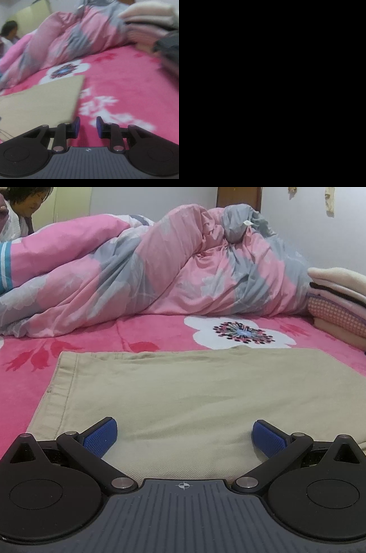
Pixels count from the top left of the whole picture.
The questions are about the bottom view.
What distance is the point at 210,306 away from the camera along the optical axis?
491 millimetres

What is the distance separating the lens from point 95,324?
396 millimetres

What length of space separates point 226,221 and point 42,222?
66.38 inches

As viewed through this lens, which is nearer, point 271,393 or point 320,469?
point 320,469

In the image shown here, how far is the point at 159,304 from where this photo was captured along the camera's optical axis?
0.482 meters

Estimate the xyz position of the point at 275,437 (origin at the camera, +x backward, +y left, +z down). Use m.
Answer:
(-0.106, -0.052, 0.038)

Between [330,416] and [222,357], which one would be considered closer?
[330,416]

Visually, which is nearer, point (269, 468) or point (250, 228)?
point (269, 468)

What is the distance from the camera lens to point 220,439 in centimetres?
14.5

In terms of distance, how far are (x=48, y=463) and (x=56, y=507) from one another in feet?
0.081

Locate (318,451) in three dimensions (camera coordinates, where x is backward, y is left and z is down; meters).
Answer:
(-0.078, -0.062, 0.037)

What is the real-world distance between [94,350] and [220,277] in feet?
1.168

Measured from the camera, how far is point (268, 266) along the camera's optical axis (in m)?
0.544

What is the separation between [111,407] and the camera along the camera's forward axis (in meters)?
0.162

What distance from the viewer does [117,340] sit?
1.148 feet

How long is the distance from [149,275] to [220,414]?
37.0 cm

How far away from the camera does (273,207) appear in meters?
1.453
